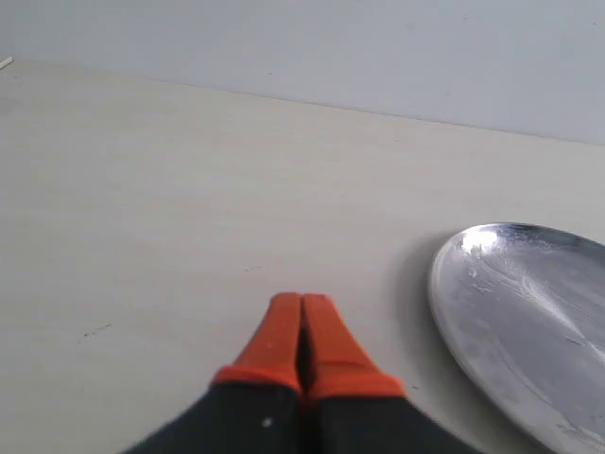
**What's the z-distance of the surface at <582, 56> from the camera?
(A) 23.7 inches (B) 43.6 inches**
A

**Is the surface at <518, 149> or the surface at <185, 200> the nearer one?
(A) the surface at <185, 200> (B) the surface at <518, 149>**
A

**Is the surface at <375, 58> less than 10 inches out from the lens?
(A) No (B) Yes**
A

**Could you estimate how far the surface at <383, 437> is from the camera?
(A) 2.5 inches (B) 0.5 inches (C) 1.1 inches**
A

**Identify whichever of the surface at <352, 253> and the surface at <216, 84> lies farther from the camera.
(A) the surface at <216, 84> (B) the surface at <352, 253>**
A

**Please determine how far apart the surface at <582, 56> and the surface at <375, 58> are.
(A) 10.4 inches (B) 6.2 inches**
A

